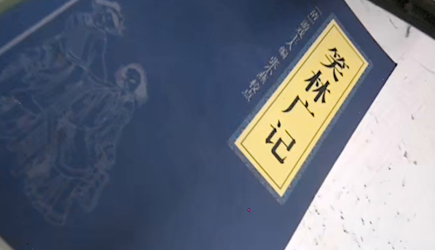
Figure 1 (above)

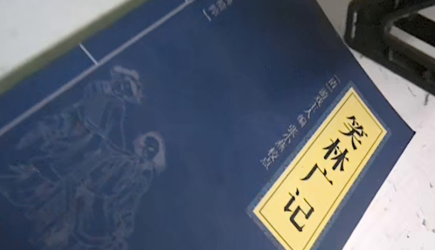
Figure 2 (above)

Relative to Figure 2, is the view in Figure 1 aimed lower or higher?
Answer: lower
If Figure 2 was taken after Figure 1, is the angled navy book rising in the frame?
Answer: no
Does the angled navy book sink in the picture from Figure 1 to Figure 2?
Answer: yes
